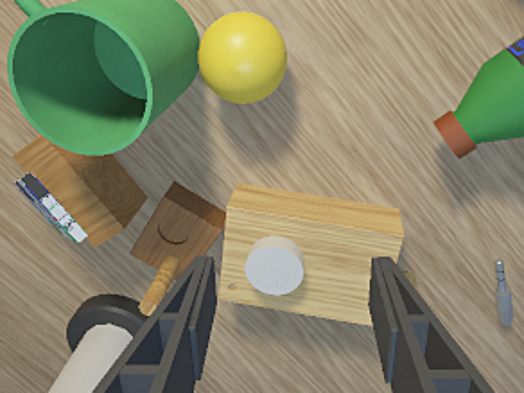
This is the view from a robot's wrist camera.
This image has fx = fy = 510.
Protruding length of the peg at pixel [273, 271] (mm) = 14
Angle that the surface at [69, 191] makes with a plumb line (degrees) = 90
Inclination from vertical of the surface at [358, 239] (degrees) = 89
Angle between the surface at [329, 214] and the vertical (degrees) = 1
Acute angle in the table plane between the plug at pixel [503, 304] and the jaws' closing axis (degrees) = 75
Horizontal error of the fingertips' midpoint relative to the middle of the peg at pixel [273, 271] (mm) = 151
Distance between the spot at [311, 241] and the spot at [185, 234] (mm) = 101
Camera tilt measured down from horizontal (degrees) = 62
